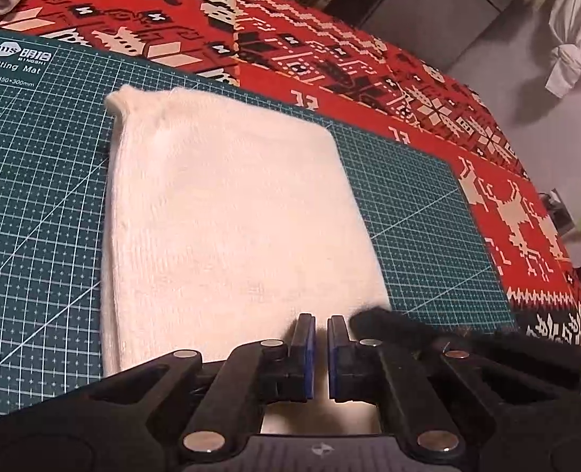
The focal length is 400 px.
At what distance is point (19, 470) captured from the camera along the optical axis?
0.148 feet

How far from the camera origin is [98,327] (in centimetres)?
15.5

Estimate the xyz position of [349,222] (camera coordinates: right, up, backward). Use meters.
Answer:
(0.031, 0.007, -0.210)

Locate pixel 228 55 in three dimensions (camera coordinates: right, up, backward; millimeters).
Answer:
(-56, 157, -319)

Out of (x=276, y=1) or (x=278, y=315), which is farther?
(x=276, y=1)

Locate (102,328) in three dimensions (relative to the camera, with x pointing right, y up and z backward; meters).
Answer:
(-0.074, -0.036, -0.140)

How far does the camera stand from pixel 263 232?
17.6 centimetres

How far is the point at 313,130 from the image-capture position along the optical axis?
23.9 centimetres

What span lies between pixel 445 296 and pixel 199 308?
20.5cm

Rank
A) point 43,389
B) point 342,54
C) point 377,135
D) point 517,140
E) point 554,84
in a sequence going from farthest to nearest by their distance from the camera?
point 517,140 → point 554,84 → point 342,54 → point 377,135 → point 43,389

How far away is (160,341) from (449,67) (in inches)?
79.14

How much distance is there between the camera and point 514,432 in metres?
0.057

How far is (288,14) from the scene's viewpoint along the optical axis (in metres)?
0.439

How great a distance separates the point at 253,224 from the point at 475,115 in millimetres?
539

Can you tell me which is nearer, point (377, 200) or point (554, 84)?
point (377, 200)

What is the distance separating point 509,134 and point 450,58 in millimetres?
506

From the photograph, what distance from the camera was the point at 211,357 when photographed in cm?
13.4

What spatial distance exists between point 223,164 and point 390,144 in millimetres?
228

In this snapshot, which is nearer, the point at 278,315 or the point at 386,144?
the point at 278,315

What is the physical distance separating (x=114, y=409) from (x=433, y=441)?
61 mm

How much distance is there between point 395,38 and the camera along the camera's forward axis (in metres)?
1.552

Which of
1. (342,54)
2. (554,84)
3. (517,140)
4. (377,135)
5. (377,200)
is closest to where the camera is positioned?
(377,200)

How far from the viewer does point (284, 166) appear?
205 mm
